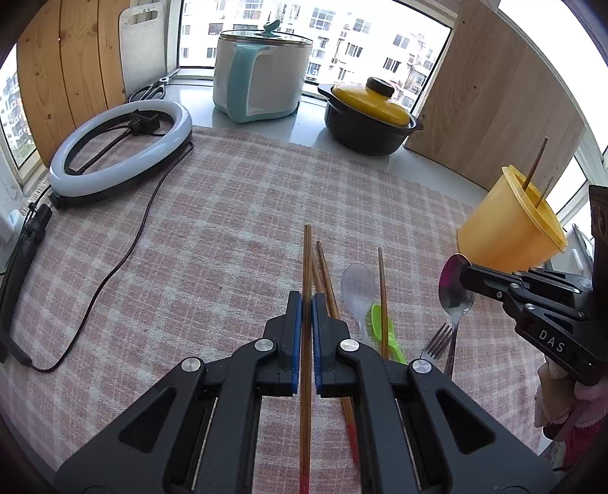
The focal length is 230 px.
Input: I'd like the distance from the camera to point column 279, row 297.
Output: Point column 279, row 297 sits about 0.202 m away.
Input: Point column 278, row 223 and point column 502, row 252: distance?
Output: ~0.283 m
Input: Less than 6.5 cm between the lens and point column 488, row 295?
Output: no
